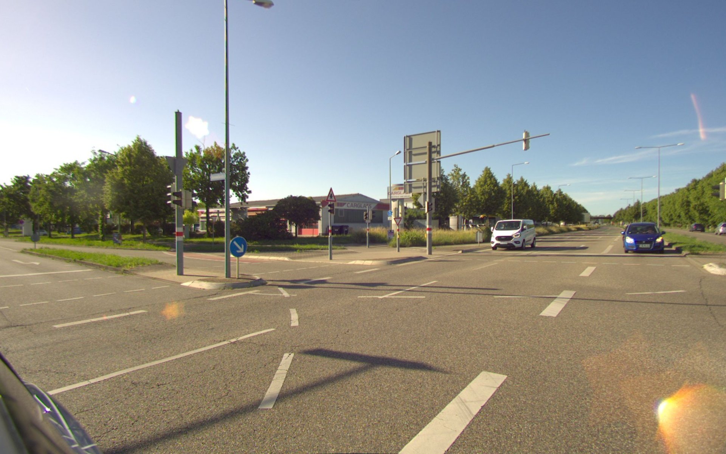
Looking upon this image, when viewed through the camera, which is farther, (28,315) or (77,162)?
(77,162)

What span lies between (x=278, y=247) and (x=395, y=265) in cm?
1751

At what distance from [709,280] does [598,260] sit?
20.9ft

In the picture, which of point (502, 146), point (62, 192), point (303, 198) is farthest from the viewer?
point (62, 192)

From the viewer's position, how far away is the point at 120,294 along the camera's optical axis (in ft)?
31.9

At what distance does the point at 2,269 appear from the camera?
16.2m

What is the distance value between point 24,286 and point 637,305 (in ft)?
51.2

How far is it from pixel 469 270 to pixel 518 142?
8132 millimetres

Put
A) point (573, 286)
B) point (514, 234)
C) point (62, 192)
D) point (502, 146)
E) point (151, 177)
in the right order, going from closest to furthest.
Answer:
point (573, 286) < point (502, 146) < point (514, 234) < point (151, 177) < point (62, 192)

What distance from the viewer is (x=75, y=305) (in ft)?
27.4

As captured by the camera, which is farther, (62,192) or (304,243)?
(62,192)

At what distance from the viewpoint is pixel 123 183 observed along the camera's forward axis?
111ft

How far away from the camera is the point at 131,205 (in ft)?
106

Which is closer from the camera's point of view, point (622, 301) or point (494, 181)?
point (622, 301)

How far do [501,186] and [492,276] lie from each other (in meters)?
61.0

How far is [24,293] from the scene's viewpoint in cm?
997

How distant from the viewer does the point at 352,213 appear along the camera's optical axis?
51.9m

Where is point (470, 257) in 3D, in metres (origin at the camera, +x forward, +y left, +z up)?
(20.52, -6.18, -1.65)

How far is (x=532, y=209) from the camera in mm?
74831

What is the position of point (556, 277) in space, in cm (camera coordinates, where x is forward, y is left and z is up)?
(1129, -595, -151)

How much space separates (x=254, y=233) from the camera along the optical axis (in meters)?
37.4

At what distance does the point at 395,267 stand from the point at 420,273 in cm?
253

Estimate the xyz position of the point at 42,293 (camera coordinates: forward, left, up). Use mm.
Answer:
(9946, 8301, -1741)
